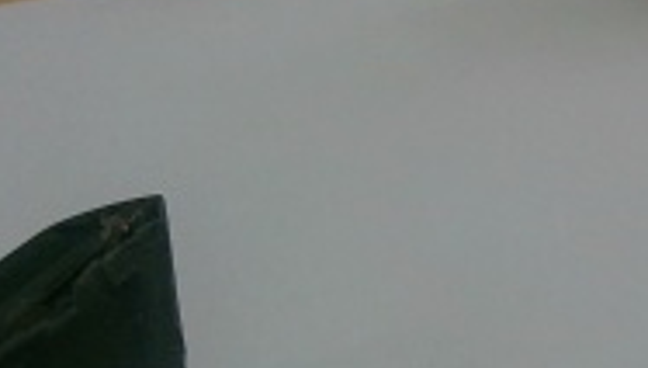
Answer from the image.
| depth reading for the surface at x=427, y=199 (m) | 0.240 |
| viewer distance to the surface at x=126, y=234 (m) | 0.087 |
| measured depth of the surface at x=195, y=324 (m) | 0.214 |
